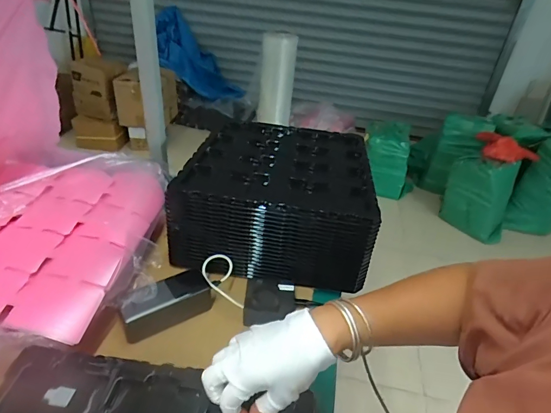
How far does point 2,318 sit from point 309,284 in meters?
0.43

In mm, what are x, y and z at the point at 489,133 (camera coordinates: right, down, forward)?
(1358, -465, 2381)

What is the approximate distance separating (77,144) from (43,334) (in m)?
2.50

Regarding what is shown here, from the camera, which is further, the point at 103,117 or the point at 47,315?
the point at 103,117

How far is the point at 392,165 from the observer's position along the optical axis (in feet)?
8.17

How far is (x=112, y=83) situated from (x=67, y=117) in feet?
1.51

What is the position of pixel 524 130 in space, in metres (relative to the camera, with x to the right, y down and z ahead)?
(1.582, -0.481, 2.392)

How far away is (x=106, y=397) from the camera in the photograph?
1.315 feet

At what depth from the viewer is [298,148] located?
808mm

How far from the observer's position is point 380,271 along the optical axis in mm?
2142

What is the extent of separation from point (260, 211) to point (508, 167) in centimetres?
203.0

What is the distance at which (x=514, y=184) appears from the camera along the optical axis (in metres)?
2.11

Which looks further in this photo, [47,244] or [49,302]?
[47,244]

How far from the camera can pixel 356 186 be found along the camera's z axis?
2.157 ft

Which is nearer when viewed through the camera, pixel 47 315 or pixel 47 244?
pixel 47 315

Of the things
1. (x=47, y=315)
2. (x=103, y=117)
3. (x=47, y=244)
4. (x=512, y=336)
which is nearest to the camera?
(x=512, y=336)

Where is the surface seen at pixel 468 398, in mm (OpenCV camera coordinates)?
(144, 143, 280)

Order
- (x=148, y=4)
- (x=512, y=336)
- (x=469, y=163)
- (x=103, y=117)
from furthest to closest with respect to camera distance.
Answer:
1. (x=103, y=117)
2. (x=469, y=163)
3. (x=148, y=4)
4. (x=512, y=336)

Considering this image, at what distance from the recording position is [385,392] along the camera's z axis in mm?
1308

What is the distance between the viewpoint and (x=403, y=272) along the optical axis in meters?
2.15

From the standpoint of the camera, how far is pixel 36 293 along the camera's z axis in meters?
0.48

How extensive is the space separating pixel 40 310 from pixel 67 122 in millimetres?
2405

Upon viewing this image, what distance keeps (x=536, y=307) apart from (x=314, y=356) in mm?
192
